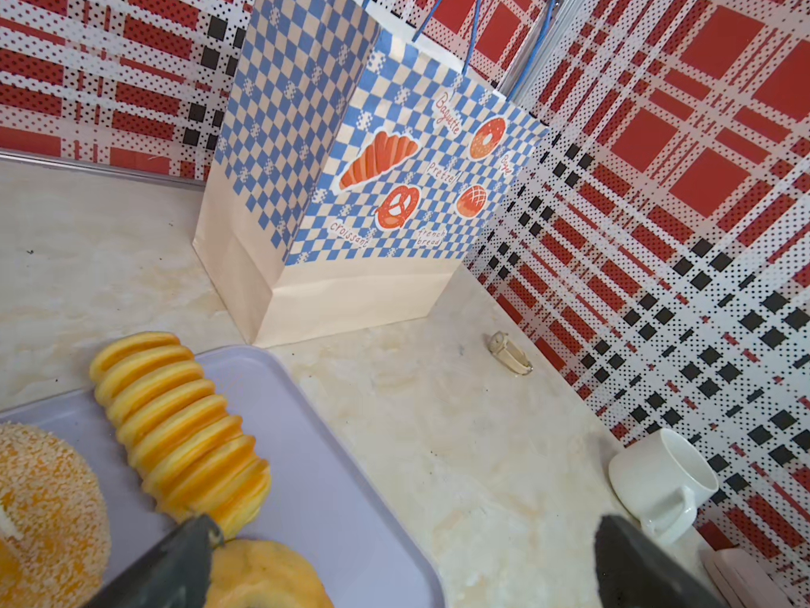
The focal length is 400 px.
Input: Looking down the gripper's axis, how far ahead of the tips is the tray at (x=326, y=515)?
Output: About 14.6 centimeters
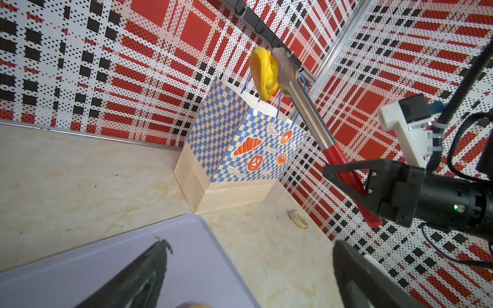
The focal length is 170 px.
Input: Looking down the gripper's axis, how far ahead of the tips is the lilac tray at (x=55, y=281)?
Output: About 6.8 centimeters
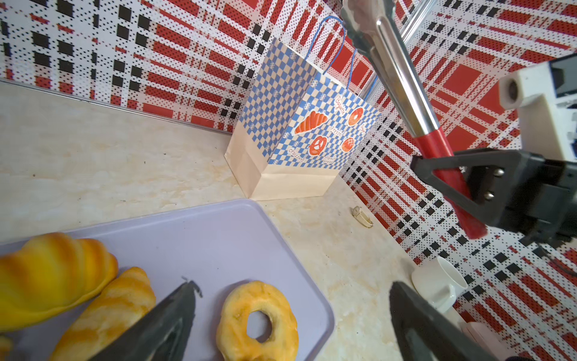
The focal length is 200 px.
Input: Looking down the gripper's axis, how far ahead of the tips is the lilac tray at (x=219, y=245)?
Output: About 18.5 centimeters
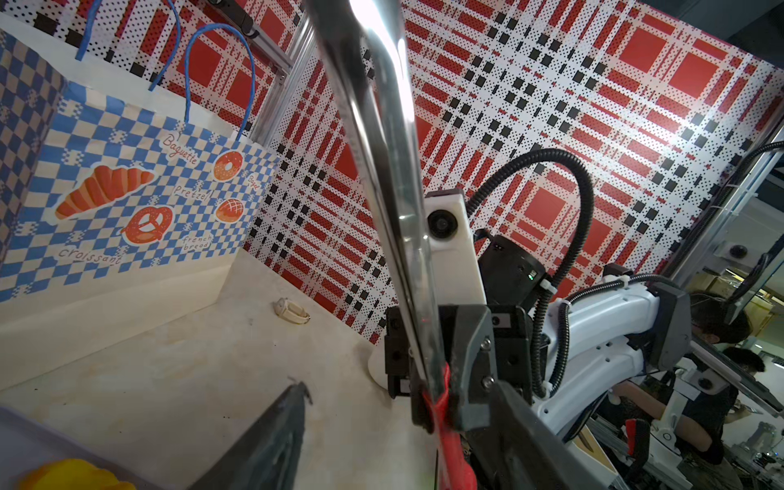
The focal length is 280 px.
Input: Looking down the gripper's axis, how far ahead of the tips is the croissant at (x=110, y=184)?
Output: About 17.9 centimeters
